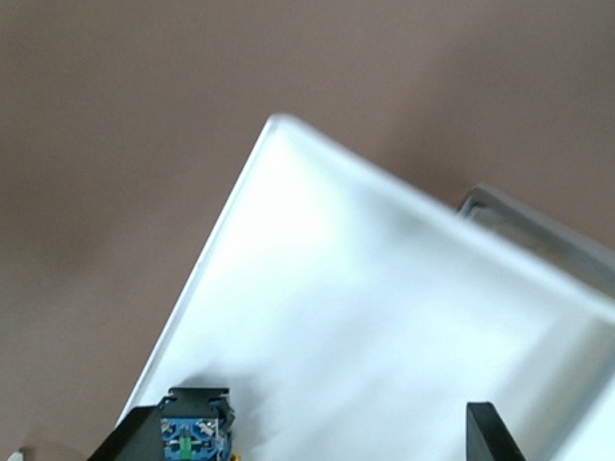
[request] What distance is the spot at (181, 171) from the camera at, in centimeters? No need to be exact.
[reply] 46 cm
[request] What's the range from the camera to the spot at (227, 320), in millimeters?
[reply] 270 mm
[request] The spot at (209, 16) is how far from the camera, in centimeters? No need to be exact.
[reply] 43 cm
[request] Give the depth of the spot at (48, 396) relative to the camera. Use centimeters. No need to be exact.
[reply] 53 cm
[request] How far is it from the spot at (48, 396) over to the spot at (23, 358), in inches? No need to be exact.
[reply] 2 in
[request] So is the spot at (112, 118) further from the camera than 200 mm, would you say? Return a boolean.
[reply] true
